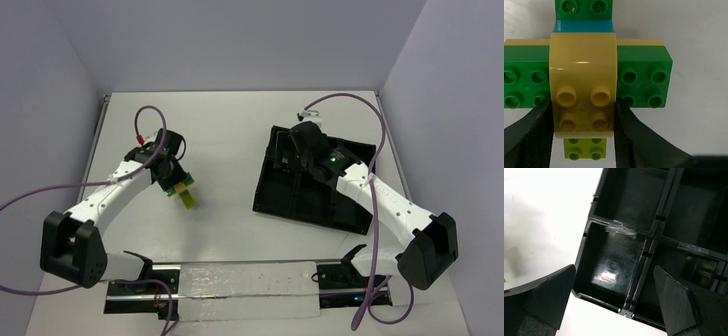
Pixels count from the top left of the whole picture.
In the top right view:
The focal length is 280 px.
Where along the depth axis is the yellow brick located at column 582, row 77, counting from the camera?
12.8 centimeters

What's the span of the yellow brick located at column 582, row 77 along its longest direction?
5.6 centimeters

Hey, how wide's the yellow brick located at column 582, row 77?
3.1 centimeters

